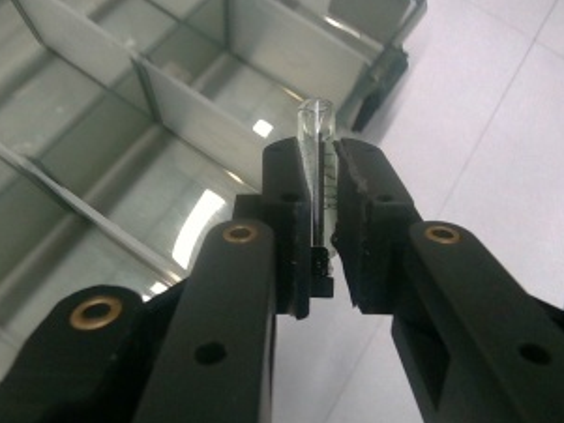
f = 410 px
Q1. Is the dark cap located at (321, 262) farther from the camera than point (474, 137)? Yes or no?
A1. no

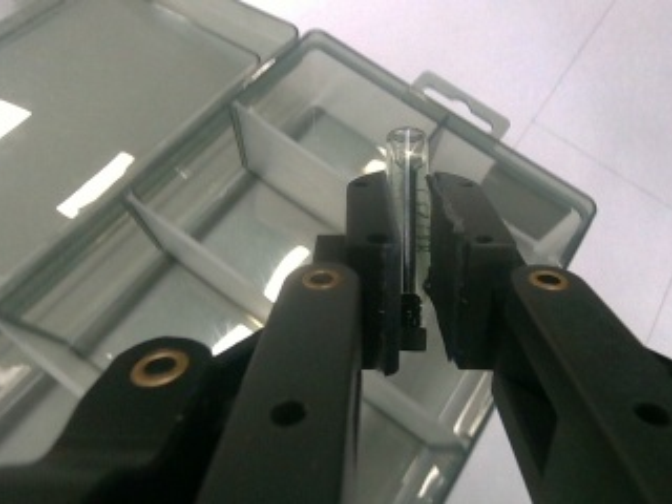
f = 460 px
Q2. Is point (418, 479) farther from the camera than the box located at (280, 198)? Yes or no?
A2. no

